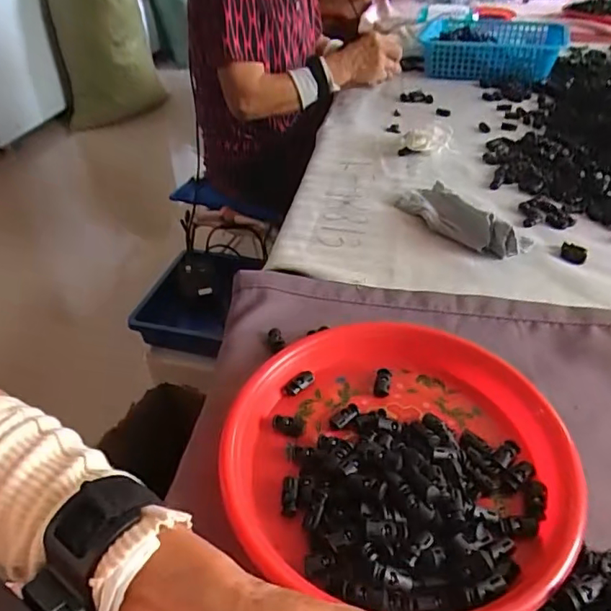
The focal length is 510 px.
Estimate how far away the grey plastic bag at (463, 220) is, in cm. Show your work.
Edges: (409, 191), (517, 254)
Actual size ≈ 15.6 cm
Size in the image = √((517 − 409)² + (254 − 191)²) = 125 px
Depth = focal length × actual size ÷ size in the image = 510 × 15.6 ÷ 125 = 63.6 cm
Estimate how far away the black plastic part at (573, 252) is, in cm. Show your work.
Edges: (560, 249), (586, 258)
Actual size ≈ 3.3 cm
Size in the image = √((586 − 560)² + (258 − 249)²) = 28 px
Depth = focal length × actual size ÷ size in the image = 510 × 3.3 ÷ 28 = 60.1 cm
